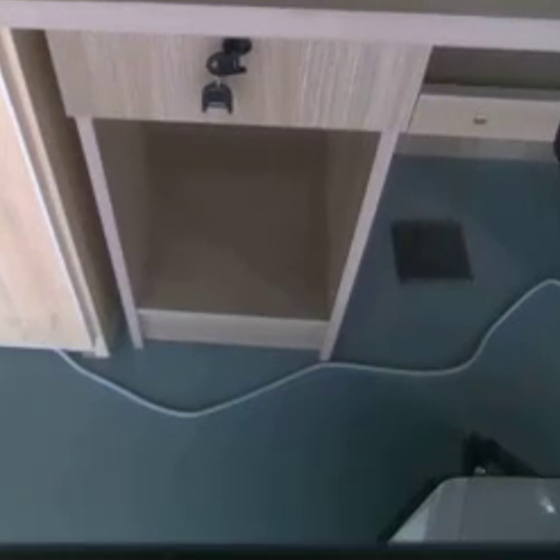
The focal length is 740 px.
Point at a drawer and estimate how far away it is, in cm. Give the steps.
Pixel: (318, 85)
Opposite edges: (58, 73), (418, 88)
Apparent span = √((418 − 58)² + (88 − 73)²) = 360 px
Real span ≈ 29.4 cm
Distance = focal length × real span ÷ apparent span = 740 × 29.4 ÷ 360 = 60.4 cm
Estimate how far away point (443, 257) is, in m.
1.194
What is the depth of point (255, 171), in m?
1.149
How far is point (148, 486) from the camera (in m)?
1.007
